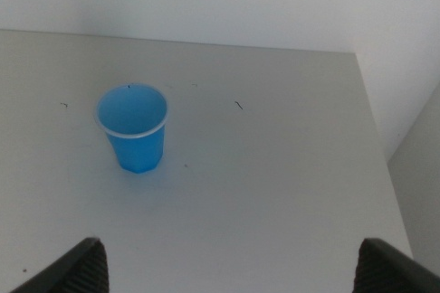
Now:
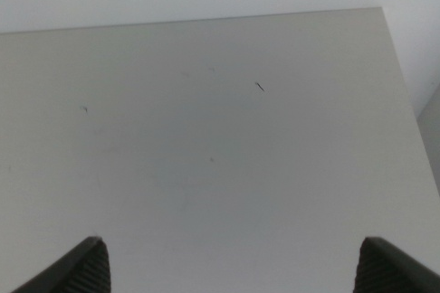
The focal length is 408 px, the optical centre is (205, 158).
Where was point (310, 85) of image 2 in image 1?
[287, 110]
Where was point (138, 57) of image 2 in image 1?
[125, 66]
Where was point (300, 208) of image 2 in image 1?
[268, 219]
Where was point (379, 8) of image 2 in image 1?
[353, 54]
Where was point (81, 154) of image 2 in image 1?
[55, 147]
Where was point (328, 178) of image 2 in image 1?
[297, 194]
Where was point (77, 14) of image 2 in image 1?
[71, 19]
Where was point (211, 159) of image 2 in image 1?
[185, 165]
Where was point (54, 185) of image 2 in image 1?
[22, 174]
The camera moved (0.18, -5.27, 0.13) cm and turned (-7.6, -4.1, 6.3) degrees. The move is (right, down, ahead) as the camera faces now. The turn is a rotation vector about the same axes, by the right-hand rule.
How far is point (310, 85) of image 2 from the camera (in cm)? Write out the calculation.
Same point in image 1: (287, 110)
Lens distortion: small
Without the rotation = (287, 110) rotated by (7.6, 4.1, -6.3) degrees = (311, 42)
Shift in y = 42 − 85 = -43 px
Pixels from centre = 42 − 158 = -116 px
Depth = (focal length × move down − pixels from centre × move ahead) ÷ shift = (408 × (-5.27) − (-116) × 0.13) ÷ (-43) = (-2150.16 − (-15.08)) ÷ (-43) = -2135.08 ÷ (-43) = 49.7 cm
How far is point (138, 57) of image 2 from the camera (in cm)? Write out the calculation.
Same point in image 1: (125, 66)
Lens distortion: small
Without the rotation = (125, 66) rotated by (7.6, 4.1, -6.3) degrees = (140, 17)
Shift in y = 17 − 57 = -40 px
Pixels from centre = 17 − 158 = -141 px
Depth = (focal length × move down − pixels from centre × move ahead) ÷ shift = (408 × (-5.27) − (-141) × 0.13) ÷ (-40) = (-2150.16 − (-18.33)) ÷ (-40) = -2131.83 ÷ (-40) = 53.3 cm
